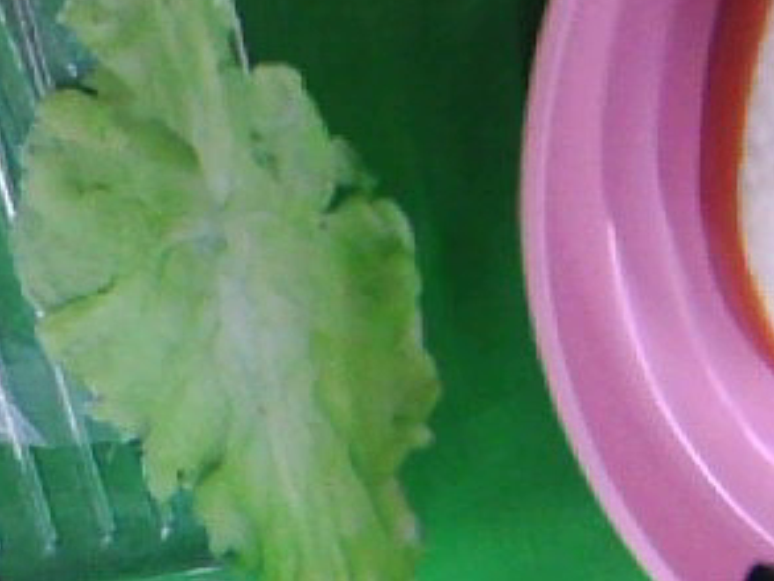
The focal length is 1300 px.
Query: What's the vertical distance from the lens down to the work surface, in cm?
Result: The camera is at 21 cm.
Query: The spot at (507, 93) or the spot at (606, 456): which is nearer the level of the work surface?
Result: It's the spot at (507, 93).
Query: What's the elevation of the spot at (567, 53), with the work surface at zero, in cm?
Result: Its height is 3 cm.
